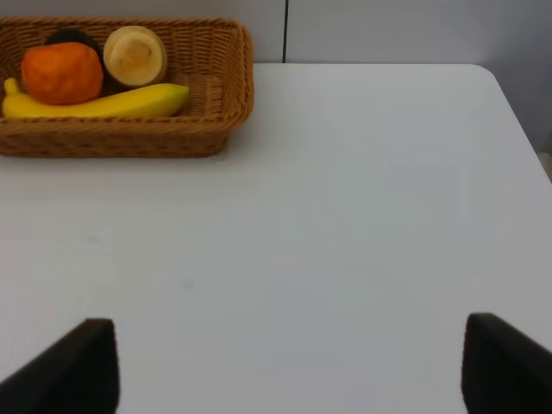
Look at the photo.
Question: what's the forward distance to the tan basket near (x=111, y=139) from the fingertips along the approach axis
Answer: 39.8 centimeters

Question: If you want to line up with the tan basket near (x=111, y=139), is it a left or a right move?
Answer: Left

